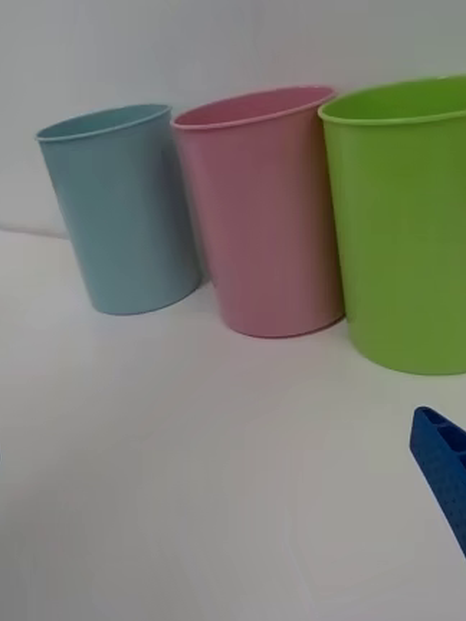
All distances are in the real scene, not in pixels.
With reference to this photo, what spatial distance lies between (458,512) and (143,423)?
398 mm

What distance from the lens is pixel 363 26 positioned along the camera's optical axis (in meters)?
0.493

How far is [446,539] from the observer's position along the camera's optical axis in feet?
1.176

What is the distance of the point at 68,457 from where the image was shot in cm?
48.0

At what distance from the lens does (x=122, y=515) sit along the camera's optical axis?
41.9 centimetres

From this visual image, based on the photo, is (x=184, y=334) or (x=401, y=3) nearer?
(x=401, y=3)

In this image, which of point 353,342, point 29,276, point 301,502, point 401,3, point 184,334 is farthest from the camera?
point 29,276

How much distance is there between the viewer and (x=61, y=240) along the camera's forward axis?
3.031ft

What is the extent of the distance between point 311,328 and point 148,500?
0.780 feet

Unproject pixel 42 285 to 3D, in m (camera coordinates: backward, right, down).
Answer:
(-0.795, -0.272, -0.036)

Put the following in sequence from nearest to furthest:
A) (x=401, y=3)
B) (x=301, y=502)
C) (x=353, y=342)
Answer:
(x=301, y=502)
(x=401, y=3)
(x=353, y=342)

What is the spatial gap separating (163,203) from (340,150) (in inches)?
10.18

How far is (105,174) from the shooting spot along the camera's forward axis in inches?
22.65

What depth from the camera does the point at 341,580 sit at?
0.350 meters

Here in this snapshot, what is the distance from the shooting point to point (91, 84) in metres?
0.703

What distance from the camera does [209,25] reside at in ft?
1.888

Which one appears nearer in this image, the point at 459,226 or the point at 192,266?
the point at 459,226

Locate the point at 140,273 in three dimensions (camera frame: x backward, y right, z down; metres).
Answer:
(-0.654, -0.108, -0.043)

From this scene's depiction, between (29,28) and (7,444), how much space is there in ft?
1.768

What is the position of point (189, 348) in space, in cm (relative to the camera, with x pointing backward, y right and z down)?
(-59.5, -4.6, 3.9)

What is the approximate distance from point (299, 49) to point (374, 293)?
0.835 feet

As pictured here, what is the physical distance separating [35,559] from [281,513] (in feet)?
0.573

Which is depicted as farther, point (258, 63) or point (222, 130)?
point (258, 63)
